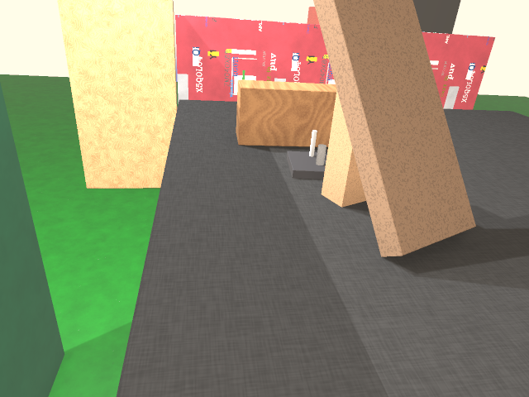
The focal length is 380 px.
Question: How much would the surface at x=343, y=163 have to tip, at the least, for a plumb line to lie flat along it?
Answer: approximately 0°

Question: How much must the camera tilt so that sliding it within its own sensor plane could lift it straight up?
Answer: approximately 27°

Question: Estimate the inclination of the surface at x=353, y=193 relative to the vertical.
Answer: approximately 0°

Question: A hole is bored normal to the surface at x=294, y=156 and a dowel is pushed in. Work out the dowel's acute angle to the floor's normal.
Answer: approximately 1°

